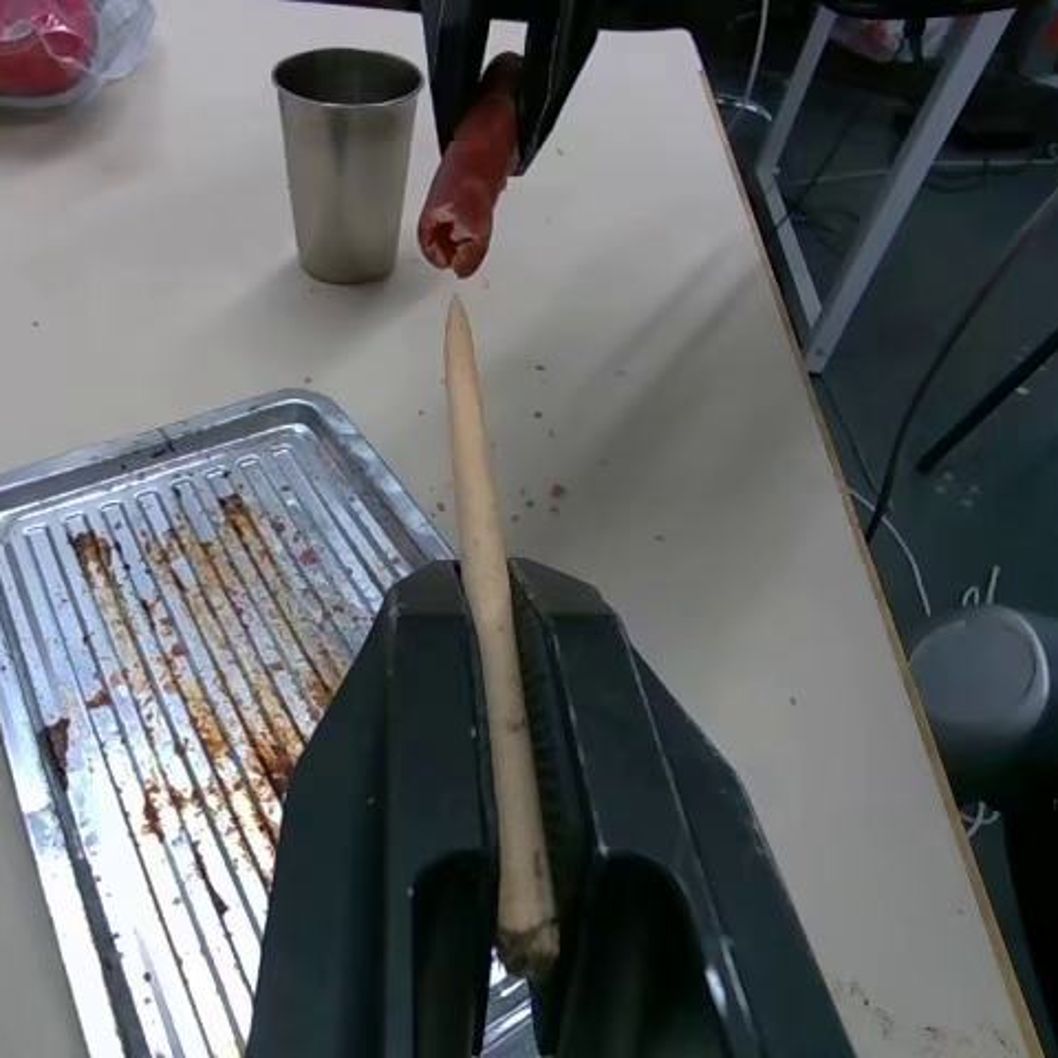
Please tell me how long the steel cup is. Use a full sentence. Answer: The overall length of the steel cup works out to 9.9 cm.
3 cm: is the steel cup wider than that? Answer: Yes.
